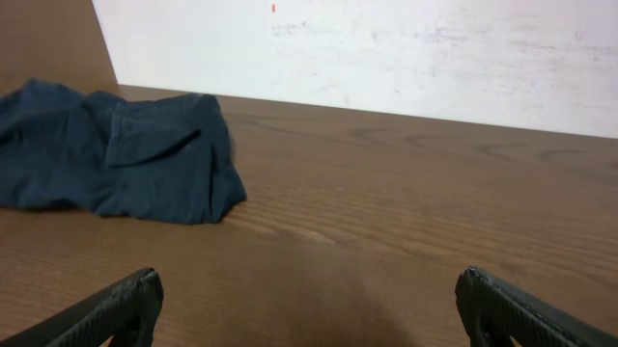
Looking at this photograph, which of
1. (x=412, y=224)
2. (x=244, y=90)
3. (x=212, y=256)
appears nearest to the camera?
(x=212, y=256)

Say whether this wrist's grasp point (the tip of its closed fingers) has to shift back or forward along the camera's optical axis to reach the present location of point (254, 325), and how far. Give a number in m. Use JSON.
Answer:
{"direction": "forward", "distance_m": 0.148}

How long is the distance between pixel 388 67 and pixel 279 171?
0.29m

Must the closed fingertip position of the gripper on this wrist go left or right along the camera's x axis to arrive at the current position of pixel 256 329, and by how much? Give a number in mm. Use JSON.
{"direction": "left", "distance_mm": 41}

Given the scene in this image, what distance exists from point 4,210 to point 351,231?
375 millimetres

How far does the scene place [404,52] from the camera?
53.2cm

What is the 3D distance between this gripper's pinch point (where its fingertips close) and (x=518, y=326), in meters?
0.05

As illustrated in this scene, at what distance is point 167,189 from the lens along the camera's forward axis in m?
0.33

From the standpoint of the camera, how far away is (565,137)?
1.794ft

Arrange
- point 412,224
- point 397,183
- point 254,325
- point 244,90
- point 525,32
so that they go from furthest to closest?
point 244,90
point 525,32
point 397,183
point 412,224
point 254,325

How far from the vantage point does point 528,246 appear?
32.5 cm

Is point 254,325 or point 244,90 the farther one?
point 244,90

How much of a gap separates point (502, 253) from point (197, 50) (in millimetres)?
589

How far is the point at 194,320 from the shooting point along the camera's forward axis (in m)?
0.24

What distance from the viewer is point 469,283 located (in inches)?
3.53

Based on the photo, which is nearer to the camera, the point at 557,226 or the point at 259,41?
the point at 557,226

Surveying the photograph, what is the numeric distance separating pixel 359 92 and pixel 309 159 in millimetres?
209

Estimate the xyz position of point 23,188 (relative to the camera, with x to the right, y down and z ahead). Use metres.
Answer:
(-0.307, 0.015, 0.331)

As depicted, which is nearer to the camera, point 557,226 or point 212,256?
point 212,256

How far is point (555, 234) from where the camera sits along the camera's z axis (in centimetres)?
34.2

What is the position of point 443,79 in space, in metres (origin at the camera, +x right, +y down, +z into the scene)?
(0.231, -0.166, 0.545)

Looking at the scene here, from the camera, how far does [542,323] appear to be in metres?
0.06

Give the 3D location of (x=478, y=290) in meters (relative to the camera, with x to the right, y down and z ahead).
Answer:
(0.046, 0.032, 0.085)

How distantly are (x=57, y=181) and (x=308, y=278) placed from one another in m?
0.29

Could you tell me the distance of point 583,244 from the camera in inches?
13.04

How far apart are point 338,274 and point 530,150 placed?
0.41 metres

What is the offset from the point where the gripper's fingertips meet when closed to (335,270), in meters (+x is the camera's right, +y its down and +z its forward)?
(0.023, 0.055, 0.195)
